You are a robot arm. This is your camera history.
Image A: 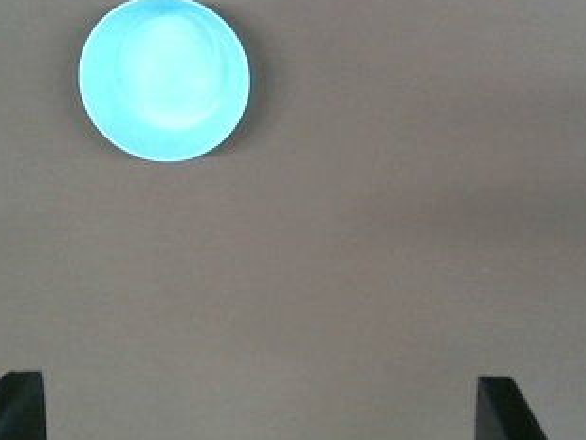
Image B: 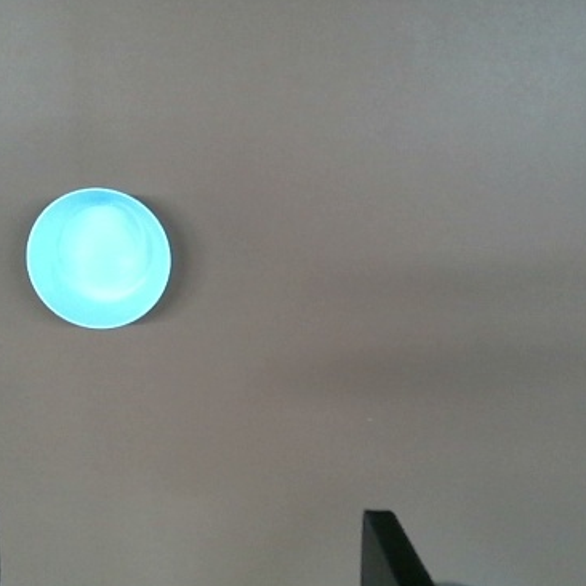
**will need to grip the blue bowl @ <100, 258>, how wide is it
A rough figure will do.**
12 cm

